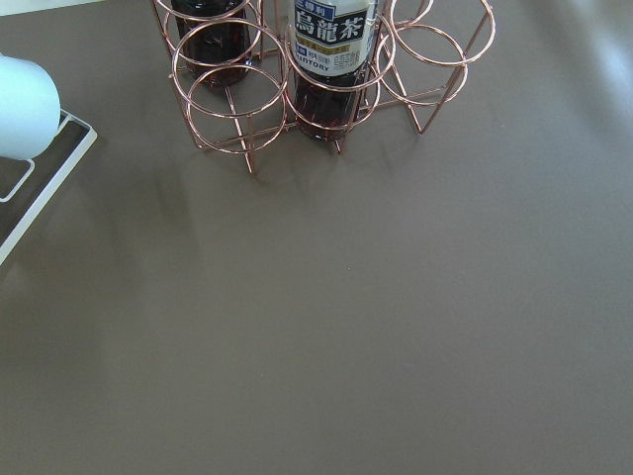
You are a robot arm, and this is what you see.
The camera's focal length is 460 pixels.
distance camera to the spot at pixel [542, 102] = 0.496 metres
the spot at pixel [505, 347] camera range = 0.423 metres
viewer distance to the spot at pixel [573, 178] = 0.475 metres
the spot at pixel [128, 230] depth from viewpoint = 0.420 metres
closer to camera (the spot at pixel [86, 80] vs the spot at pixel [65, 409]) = The spot at pixel [65, 409]
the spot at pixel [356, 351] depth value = 0.410 metres
